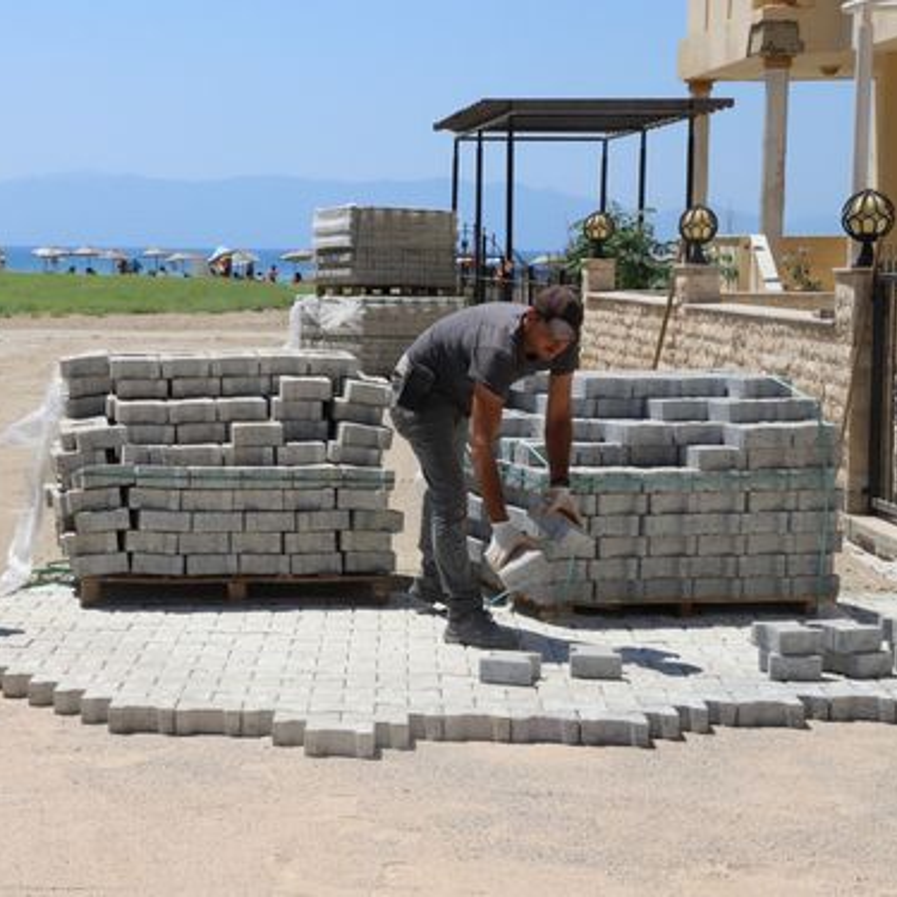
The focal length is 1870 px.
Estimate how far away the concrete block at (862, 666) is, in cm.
880.5
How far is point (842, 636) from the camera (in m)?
8.781
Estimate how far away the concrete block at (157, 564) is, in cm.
1036.7
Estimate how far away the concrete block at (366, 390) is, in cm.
1075.0
